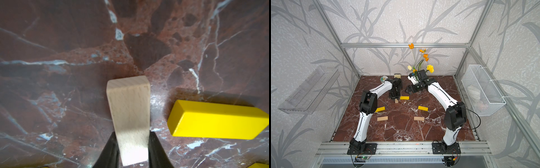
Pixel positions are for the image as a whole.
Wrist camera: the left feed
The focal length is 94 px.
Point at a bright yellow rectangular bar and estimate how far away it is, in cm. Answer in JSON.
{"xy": [215, 121], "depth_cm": 8.1}
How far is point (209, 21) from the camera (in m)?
0.061
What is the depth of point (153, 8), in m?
0.056
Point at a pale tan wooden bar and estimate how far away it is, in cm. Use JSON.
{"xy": [128, 104], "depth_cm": 6.6}
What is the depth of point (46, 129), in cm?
9.3
